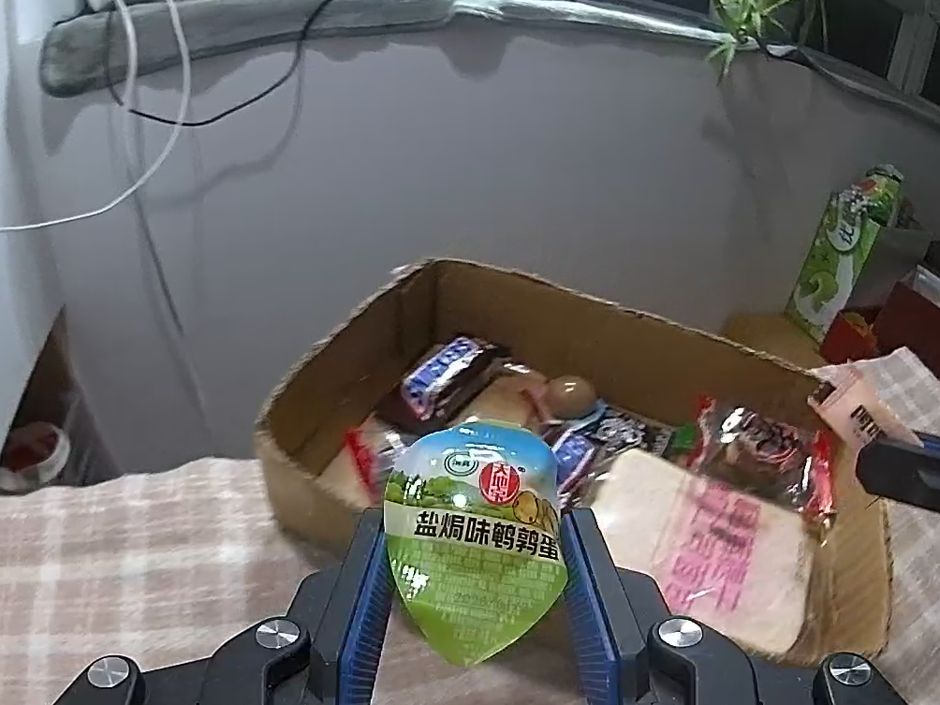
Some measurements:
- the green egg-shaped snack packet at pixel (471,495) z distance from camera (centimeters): 11.1
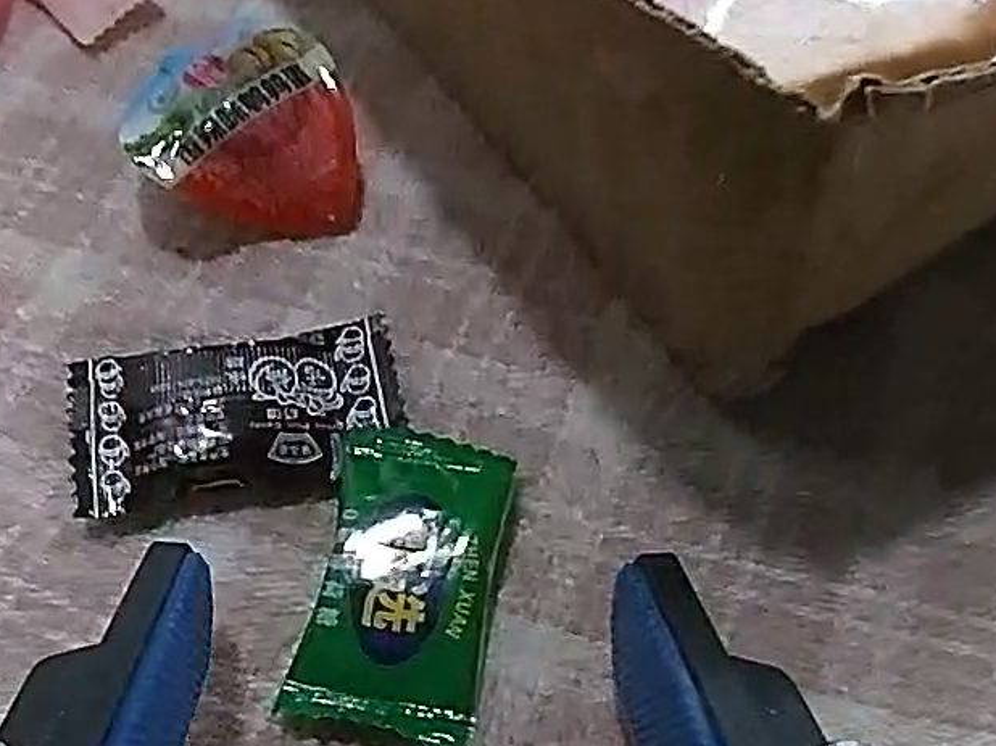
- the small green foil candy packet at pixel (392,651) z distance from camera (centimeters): 12.4
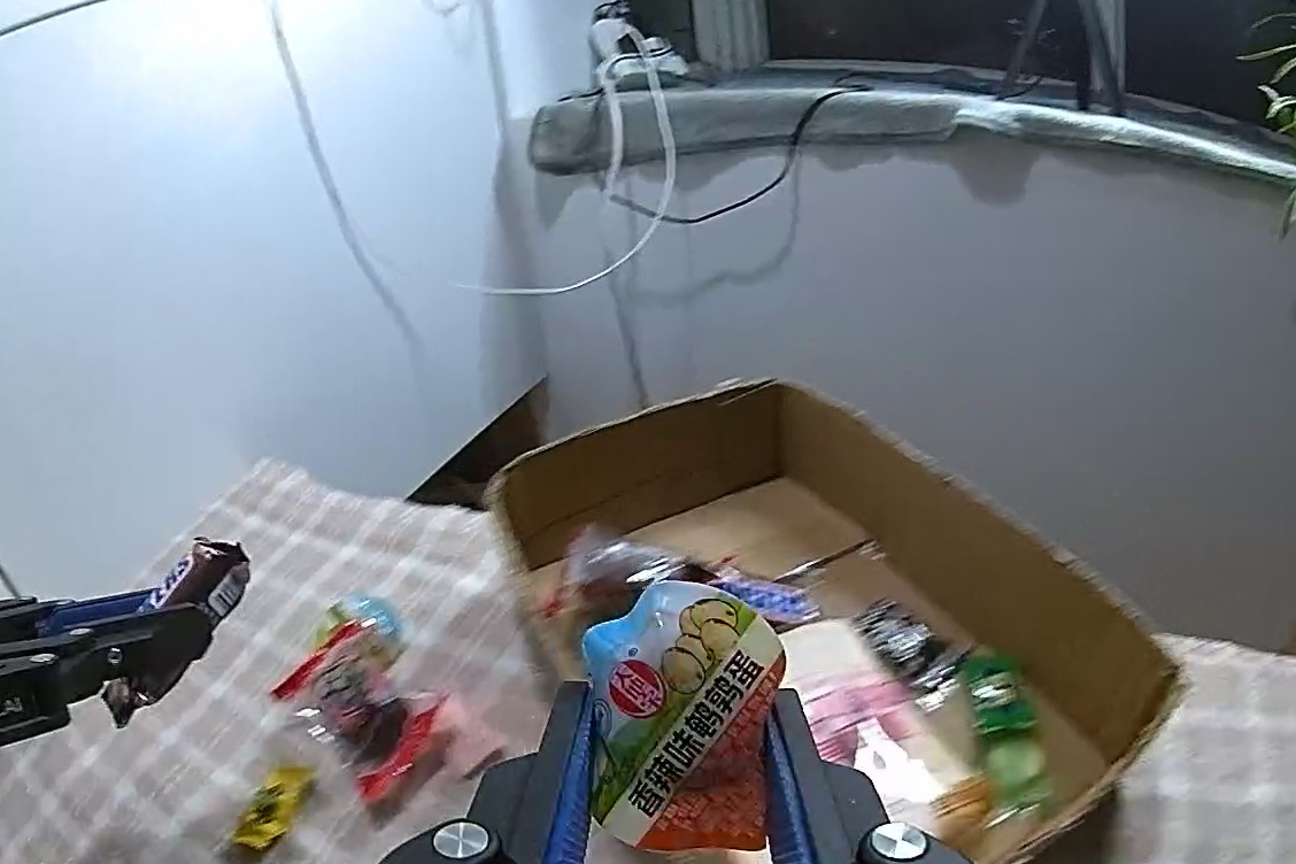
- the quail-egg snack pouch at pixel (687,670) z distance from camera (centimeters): 10.6
